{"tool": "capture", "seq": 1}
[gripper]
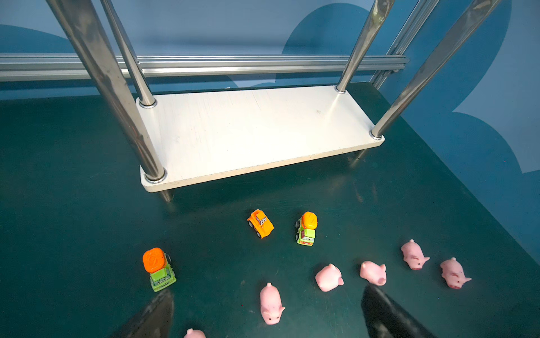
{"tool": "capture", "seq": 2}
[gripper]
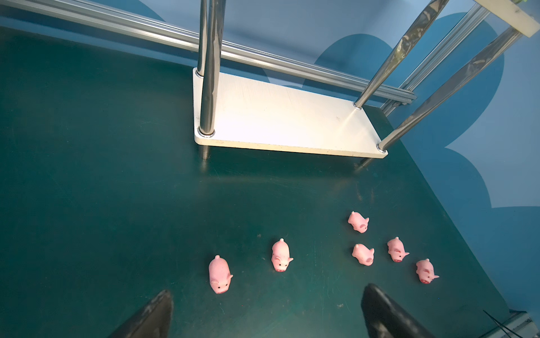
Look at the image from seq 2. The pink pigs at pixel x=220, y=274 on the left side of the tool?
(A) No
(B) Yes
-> B
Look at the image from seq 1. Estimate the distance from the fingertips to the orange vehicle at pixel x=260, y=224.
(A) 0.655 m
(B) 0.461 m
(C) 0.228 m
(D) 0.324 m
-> C
